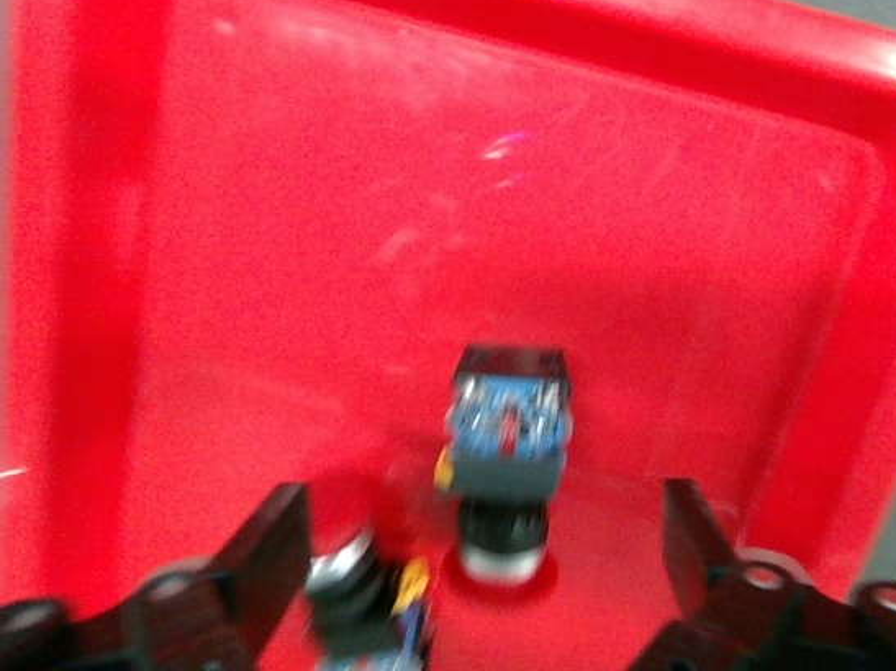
In the camera's picture, would you move the gripper up or down to point at the red tray at pixel (339,135)? Use a full sentence. -> To point straight at the red tray at pixel (339,135), the robot's hand shifts in its camera picture up.
remaining end effector advance to the red tray at pixel (339,135)? I need it in cm. No need to be exact. Use a full sentence. -> Moving straight along its axis, the tool tip reaches the level of the red tray at pixel (339,135) after 4 cm.
How far does the red tray at pixel (339,135) sit to either side of the jaws? I need it in cm. No need to be exact. Use a full sentence. -> To line the gripper up with the red tray at pixel (339,135), it needs to move 5 cm to the left.
